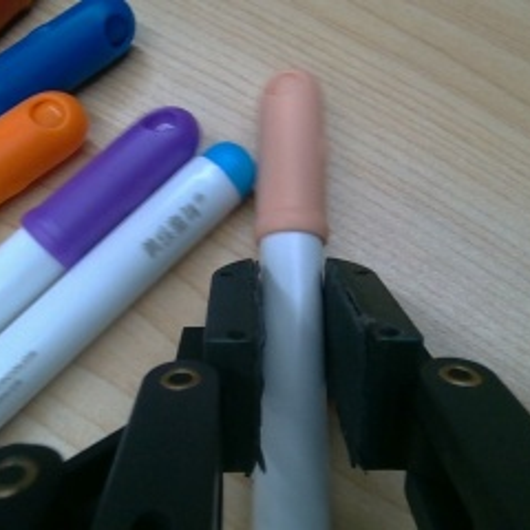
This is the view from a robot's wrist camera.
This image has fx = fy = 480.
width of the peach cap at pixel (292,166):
1.5 centimetres
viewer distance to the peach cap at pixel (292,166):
9.9 centimetres
